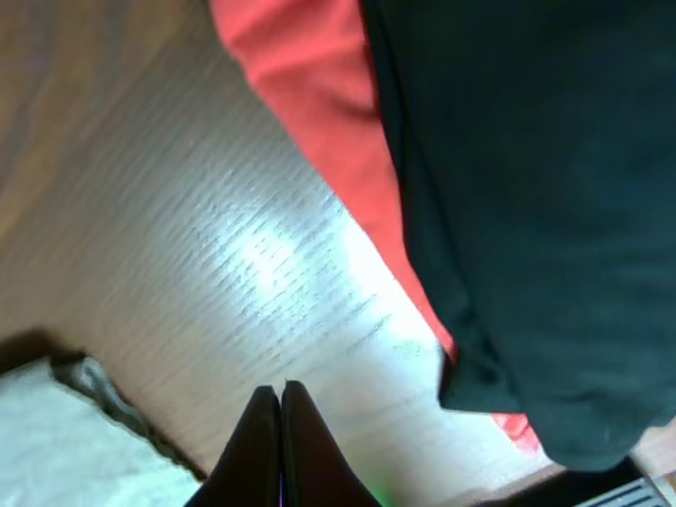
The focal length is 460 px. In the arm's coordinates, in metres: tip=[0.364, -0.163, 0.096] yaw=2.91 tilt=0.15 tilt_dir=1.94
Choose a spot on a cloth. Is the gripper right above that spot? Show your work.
Cloth: at (295, 40)
Spot straight below the gripper: (254, 194)
Offset right in the picture ≈ 0.014 m
Offset up in the picture ≈ 0.060 m
Picture right, in the arm's axes = (cos(yaw), sin(yaw)) = (cos(2.91), sin(2.91)) = (-0.973, 0.230)
Picture up, in the arm's axes = (-sin(yaw), cos(yaw)) = (-0.230, -0.973)
Move = offset right · picture right + offset up · picture up = 0.014 · (-0.973, 0.230) + 0.060 · (-0.230, -0.973) = (-0.027, -0.055) m
New position = tip + move = (0.364, -0.163) + (-0.027, -0.055) = (0.337, -0.218) m
Distance to move = √((-0.027)² + (-0.055)²) = 0.061 m
Lined up (within 0.02 m)? 0.061 ≥ 0.02, so no
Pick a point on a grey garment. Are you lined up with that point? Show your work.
Grey garment: at (9, 442)
Spot straight below the gripper: (254, 194)
Offset right in the picture ≈ -0.148 m
Offset up in the picture ≈ -0.158 m
Picture right, in the arm's axes = (cos(yaw), sin(yaw)) = (cos(2.91), sin(2.91)) = (-0.973, 0.230)
Picture up, in the arm's axes = (-sin(yaw), cos(yaw)) = (-0.230, -0.973)
Move = offset right · picture right + offset up · picture up = -0.148 · (-0.973, 0.230) + (-0.158) · (-0.230, -0.973) = (0.180, 0.120) m
New position = tip + move = (0.364, -0.163) + (0.180, 0.120) = (0.544, -0.043) m
Distance to move = √(0.180² + 0.120²) = 0.216 m
Lined up (within 0.02 m)? 0.216 ≥ 0.02, so no
